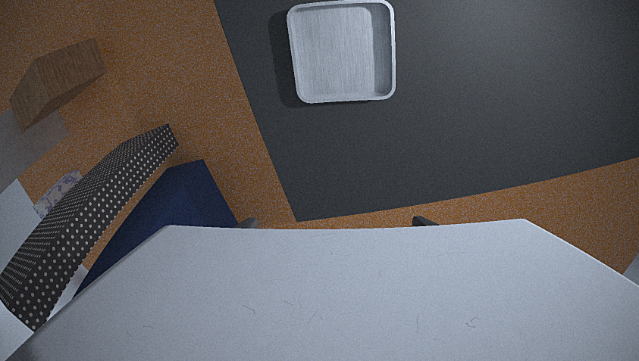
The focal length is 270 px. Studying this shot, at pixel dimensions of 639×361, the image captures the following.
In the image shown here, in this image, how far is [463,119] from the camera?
1.316ft

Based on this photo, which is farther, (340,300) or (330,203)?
(330,203)

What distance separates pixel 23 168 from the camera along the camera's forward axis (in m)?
1.043

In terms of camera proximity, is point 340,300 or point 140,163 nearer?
point 340,300

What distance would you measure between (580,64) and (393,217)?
1482 mm

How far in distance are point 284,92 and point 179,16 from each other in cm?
115.2

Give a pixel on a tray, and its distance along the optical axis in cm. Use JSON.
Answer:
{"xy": [342, 50], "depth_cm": 35.7}

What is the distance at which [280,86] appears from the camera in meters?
0.400

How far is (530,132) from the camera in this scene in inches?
15.51

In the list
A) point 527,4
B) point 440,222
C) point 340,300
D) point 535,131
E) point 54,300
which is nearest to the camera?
point 340,300

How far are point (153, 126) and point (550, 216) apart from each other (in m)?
3.026

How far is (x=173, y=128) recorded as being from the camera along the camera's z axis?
143.3 centimetres

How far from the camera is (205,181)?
5.030 feet

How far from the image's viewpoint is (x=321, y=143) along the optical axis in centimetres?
45.5

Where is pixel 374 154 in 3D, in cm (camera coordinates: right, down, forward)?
(9.7, -4.6, 45.8)

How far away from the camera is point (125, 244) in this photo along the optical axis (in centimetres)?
99.5

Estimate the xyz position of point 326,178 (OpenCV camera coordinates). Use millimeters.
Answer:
(13, -3, 497)

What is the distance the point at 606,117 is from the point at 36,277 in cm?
172.8
